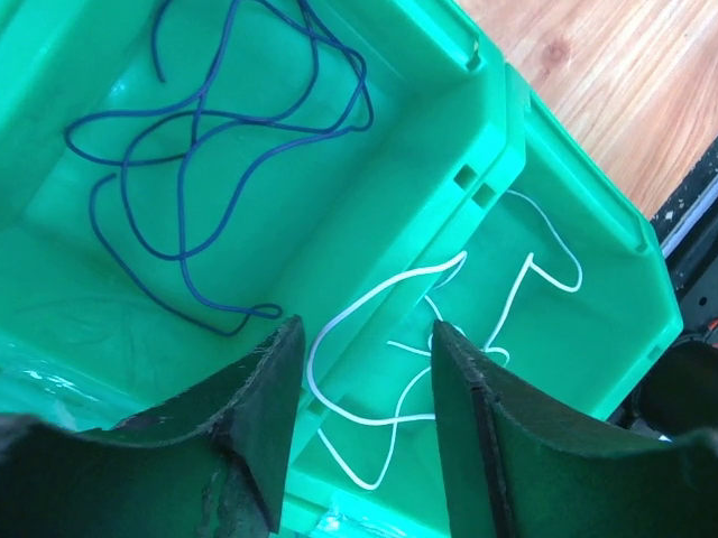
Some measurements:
Query: Are my fingertips within 140 millimetres of the green divided tray at pixel (27, 330)? True or false?
Result: true
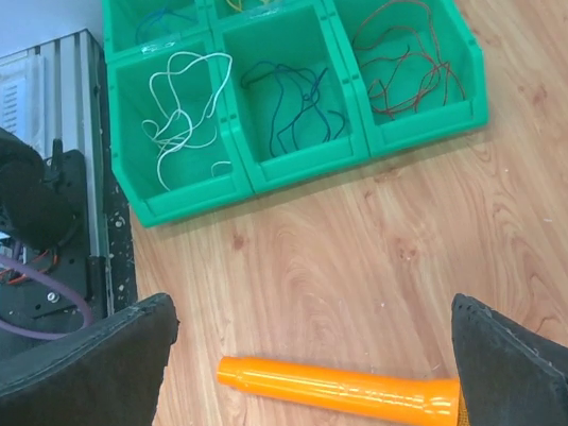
Query: Are my fingertips within 750 millimetres of the green divided tray at pixel (302, 34)? True or false?
Result: true
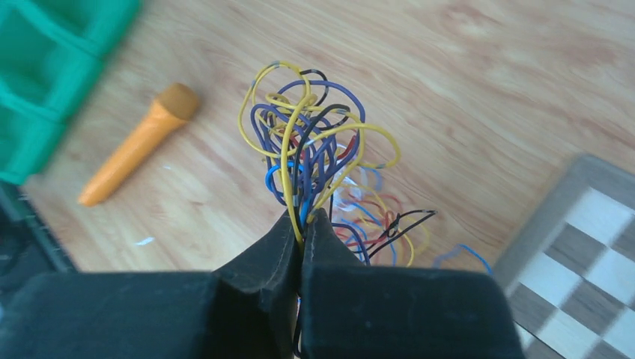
Query: Are my fingertips within 400 millimetres of the orange marker at pixel (175, 104)? True or false?
Result: true
